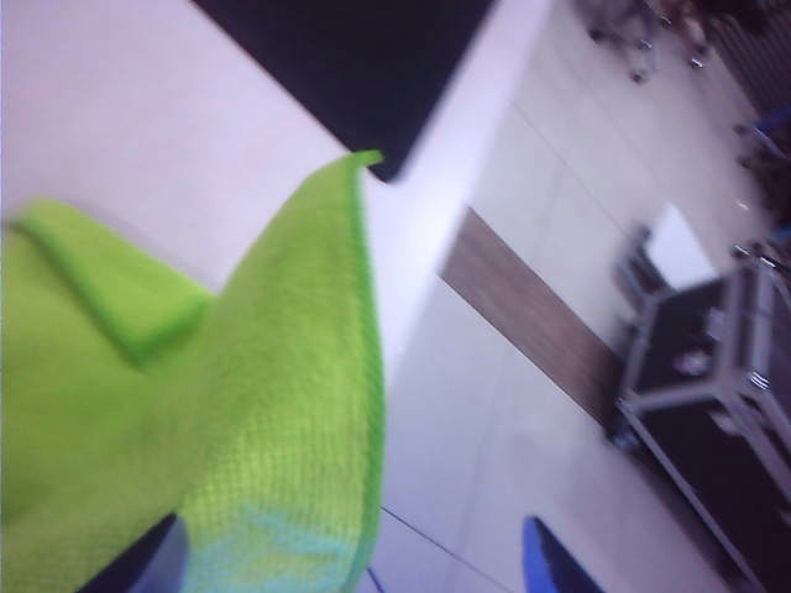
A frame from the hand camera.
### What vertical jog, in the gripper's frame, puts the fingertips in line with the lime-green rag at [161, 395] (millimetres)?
47 down

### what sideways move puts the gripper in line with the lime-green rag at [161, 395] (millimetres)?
78 to the left

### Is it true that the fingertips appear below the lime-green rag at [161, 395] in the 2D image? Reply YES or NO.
YES.

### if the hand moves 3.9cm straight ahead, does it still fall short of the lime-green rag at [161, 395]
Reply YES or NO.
YES.

